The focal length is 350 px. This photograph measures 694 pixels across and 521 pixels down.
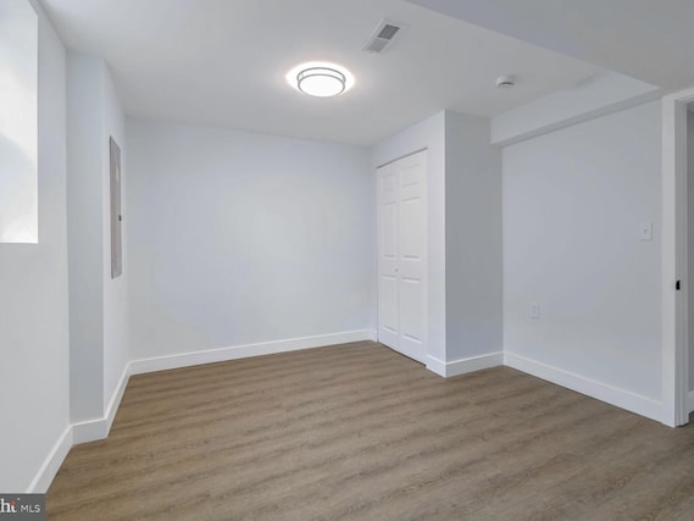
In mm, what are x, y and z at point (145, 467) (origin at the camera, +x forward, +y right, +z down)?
(1950, -1112, 1146)

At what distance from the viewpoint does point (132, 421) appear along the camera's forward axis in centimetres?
248

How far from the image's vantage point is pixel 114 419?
2490mm

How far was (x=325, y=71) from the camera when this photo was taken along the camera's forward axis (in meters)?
2.41

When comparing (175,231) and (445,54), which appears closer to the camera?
(445,54)

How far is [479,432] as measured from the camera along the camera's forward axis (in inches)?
89.2

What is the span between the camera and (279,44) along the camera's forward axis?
213 cm

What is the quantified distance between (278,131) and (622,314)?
3.54m

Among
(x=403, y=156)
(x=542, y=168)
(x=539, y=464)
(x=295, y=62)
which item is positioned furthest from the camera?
(x=403, y=156)

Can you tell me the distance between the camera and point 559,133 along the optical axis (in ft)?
9.82

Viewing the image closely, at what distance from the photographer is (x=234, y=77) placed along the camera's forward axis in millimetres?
2547

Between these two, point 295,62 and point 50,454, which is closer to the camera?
point 50,454

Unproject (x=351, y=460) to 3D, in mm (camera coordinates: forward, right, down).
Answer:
(1988, 29, 1135)

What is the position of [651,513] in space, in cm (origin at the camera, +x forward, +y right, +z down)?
(156, 138, 114)

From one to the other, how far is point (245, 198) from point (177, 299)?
1270 mm

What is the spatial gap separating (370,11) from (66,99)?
6.25 feet

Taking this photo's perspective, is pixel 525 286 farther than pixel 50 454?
Yes

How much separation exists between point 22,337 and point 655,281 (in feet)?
12.1

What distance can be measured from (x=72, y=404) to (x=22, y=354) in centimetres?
84

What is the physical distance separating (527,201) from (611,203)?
0.72 m

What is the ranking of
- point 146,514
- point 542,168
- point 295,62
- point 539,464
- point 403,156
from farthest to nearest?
1. point 403,156
2. point 542,168
3. point 295,62
4. point 539,464
5. point 146,514

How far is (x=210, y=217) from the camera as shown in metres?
3.70

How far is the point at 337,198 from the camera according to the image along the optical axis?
4310 mm
